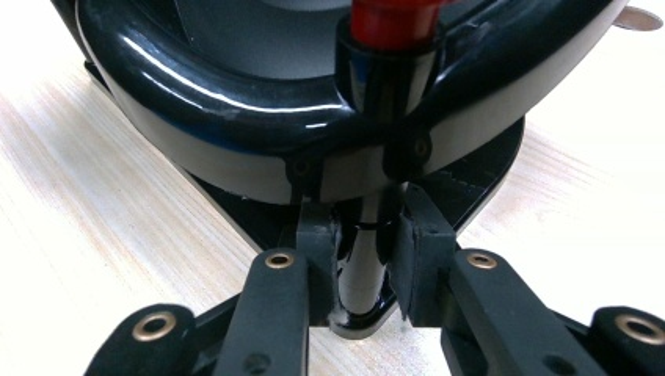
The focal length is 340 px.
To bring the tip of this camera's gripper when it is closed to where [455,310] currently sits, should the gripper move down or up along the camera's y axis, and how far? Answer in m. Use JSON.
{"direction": "down", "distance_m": 0.018}

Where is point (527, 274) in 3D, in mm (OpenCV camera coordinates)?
(87, 39, 150)

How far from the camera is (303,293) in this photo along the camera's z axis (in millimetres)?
61

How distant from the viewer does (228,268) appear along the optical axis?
154 mm

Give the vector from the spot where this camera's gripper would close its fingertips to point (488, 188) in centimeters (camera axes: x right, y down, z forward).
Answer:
(6.5, -0.6, 4.9)

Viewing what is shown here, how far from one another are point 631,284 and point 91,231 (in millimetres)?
250

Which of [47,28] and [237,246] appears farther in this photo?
[47,28]

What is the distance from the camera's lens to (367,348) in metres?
0.132

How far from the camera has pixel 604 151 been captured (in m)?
0.197

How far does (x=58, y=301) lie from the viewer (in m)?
0.145

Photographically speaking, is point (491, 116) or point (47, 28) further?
point (47, 28)

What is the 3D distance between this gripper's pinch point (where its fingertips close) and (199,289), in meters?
0.084

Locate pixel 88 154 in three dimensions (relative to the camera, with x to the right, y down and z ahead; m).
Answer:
(-0.144, -0.020, 0.200)

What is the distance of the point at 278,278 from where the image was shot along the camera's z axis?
0.213ft

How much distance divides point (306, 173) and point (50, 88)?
0.280m

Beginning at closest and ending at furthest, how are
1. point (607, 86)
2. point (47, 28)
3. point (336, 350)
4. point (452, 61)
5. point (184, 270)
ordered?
point (452, 61) < point (336, 350) < point (184, 270) < point (607, 86) < point (47, 28)

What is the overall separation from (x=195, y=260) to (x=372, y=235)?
108mm

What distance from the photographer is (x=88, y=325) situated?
0.139 m

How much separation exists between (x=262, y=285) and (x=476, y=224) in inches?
5.24

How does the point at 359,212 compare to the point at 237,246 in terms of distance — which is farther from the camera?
the point at 237,246

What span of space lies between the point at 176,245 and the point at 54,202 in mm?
77

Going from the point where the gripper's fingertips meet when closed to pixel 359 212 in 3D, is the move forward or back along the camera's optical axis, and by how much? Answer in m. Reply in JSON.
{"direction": "back", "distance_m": 0.037}

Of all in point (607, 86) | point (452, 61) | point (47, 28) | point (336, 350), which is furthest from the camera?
point (47, 28)

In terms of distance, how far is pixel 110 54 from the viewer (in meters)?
0.067

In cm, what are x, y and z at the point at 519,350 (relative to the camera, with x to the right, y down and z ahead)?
(2.6, 2.3, 4.7)

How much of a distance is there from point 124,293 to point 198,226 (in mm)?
42

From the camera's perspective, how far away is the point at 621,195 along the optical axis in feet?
0.580
